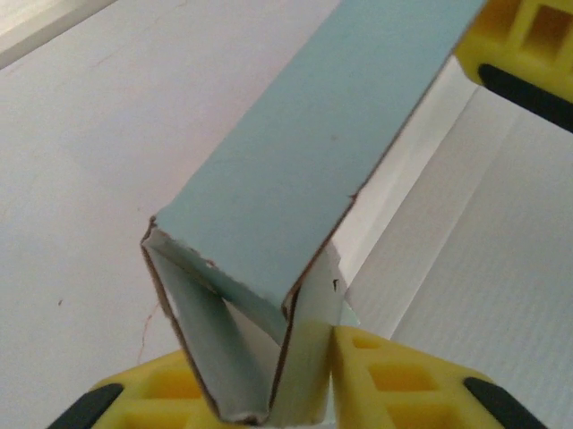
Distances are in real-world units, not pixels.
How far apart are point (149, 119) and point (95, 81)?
77 mm

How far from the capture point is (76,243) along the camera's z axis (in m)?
0.220

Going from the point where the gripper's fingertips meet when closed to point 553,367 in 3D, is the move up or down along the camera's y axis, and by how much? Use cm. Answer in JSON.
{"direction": "down", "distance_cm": 3.0}

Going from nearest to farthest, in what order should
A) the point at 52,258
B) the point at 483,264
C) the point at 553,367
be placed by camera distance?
the point at 553,367
the point at 483,264
the point at 52,258

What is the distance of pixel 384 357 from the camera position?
0.072 meters

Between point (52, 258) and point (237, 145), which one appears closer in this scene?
point (237, 145)

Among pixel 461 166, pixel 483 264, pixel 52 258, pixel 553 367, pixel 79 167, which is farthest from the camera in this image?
pixel 79 167

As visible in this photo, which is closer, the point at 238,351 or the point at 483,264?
the point at 238,351

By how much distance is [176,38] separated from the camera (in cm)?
29.2

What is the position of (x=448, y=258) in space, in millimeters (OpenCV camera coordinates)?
(80, 22, 175)

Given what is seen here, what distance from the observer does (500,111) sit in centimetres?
20.5

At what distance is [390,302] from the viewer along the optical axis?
0.171 m

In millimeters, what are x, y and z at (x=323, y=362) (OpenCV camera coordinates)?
(9, 38, 89)

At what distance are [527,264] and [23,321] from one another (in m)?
0.274

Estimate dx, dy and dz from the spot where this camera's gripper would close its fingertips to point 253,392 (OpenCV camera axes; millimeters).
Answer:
(-7, -6, -37)

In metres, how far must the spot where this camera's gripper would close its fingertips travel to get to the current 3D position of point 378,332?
0.086

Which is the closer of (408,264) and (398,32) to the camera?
(398,32)

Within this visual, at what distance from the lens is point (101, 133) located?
259mm

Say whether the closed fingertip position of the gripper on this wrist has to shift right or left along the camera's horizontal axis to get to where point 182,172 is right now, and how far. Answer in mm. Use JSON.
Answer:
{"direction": "left", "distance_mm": 70}

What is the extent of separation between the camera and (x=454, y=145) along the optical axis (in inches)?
7.92

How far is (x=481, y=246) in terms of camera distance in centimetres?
17.4

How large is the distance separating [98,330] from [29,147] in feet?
0.549

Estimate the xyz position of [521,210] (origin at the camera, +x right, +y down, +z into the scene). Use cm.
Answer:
(12.0, -0.2, 17.8)

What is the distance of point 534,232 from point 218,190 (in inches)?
6.98

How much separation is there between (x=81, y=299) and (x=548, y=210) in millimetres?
257

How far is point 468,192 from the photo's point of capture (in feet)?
0.615

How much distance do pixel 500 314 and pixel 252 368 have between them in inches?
5.69
